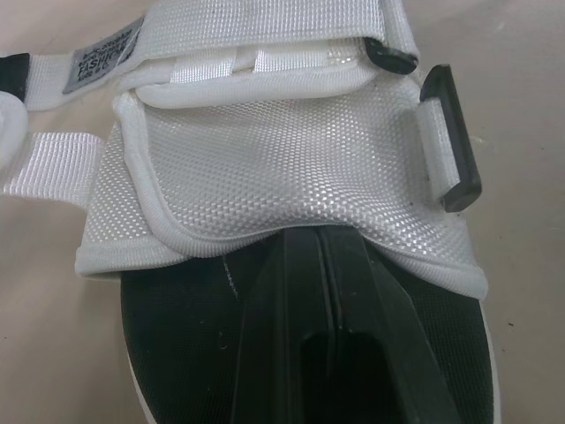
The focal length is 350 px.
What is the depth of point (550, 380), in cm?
7.0
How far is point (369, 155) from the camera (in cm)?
9.4
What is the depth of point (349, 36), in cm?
8.5
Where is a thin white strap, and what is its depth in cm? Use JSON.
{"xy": [54, 167], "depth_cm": 10.9}
